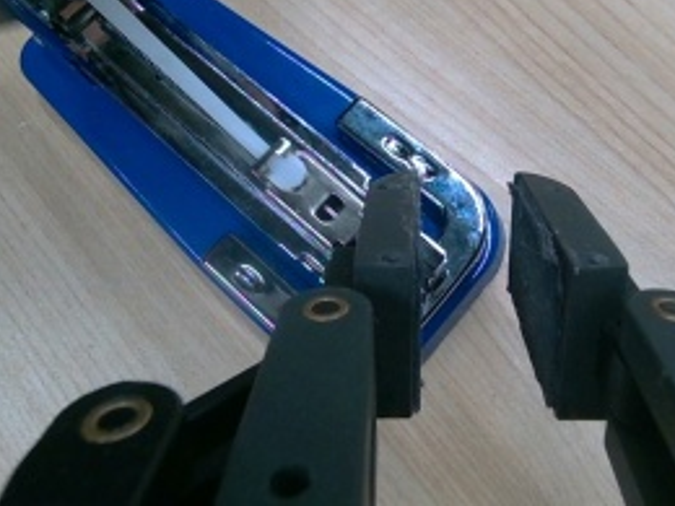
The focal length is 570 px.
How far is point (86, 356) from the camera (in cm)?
13.2
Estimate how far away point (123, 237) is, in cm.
14.2
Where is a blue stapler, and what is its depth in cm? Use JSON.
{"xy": [250, 149], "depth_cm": 13.2}
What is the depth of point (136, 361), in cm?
13.1
